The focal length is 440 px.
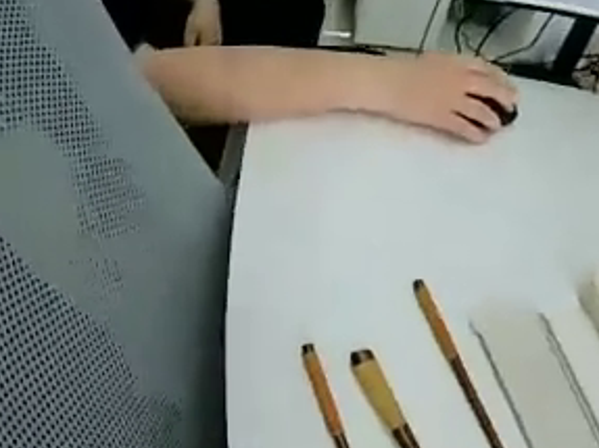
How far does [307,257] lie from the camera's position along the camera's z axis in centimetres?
31.8

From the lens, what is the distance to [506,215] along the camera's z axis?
34.3 centimetres

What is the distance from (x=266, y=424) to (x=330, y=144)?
0.815ft

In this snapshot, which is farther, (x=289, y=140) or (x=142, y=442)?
(x=289, y=140)

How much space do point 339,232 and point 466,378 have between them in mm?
143

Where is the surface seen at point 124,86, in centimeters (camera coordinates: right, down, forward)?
(-12.0, -9.1, 26.6)

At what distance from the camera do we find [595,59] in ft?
6.12

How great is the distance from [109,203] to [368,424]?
0.665 feet

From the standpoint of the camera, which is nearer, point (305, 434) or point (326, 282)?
point (305, 434)

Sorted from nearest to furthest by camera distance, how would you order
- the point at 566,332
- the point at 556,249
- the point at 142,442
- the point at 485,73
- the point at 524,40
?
the point at 142,442, the point at 566,332, the point at 556,249, the point at 485,73, the point at 524,40

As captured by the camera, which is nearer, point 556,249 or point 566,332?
point 566,332

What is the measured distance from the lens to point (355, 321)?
0.28 m

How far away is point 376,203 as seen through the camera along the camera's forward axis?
13.83 inches

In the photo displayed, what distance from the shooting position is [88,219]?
230 mm

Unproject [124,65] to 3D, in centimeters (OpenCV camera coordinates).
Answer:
(-12.3, -10.6, 26.6)

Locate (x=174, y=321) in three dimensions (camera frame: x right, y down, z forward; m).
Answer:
(-0.086, 0.060, 0.282)

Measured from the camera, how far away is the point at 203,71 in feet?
1.29

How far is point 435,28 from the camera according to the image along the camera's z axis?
198.0cm

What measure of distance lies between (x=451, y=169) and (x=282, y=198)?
0.15 m

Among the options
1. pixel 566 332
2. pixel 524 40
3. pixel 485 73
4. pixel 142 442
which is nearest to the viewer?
pixel 142 442

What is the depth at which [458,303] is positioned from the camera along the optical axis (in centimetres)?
29.0

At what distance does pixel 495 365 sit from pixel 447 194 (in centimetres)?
15.7

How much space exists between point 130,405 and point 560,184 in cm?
40.3
